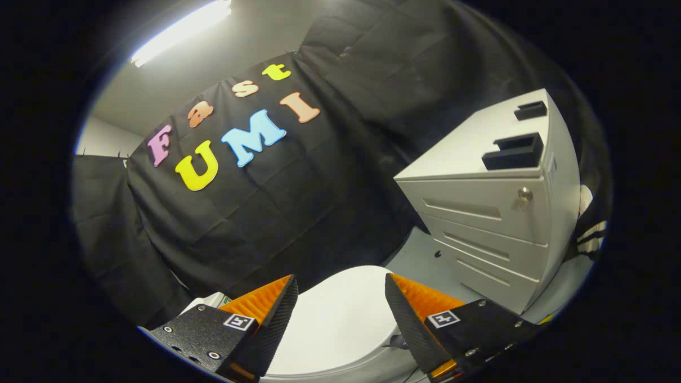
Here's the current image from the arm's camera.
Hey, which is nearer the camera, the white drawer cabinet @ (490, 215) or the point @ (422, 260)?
the white drawer cabinet
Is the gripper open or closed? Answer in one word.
Open
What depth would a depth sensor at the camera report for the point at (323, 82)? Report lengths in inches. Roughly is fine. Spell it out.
forty-three inches
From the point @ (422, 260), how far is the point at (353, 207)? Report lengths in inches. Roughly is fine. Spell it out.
twenty-one inches
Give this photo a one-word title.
Gripper
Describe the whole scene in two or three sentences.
A fisheye view shows two gripper fingers with orange parts and black-and-white markers in front of a smooth, rounded white surface. A white drawer cabinet with two black holders on top stands to the right. Behind them, a black cloth hangs with colourful letters spelling "Fast UMI", and a bright tube light is on overhead.
